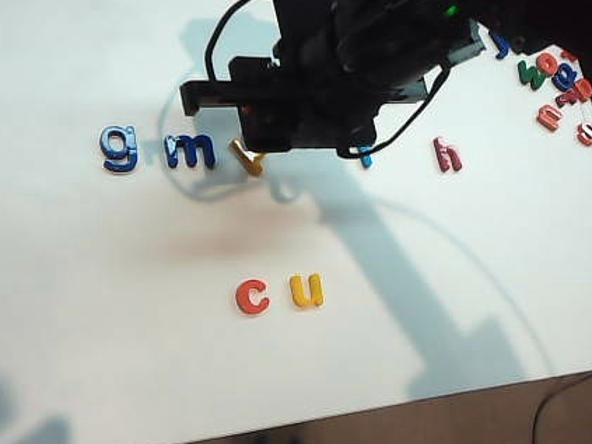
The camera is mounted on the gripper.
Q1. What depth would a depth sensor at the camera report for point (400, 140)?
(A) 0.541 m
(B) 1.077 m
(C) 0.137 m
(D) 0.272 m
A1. A

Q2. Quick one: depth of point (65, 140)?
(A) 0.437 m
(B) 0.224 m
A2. A

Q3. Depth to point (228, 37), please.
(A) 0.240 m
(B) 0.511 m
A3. B

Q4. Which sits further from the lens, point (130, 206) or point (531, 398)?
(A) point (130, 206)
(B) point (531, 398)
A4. B

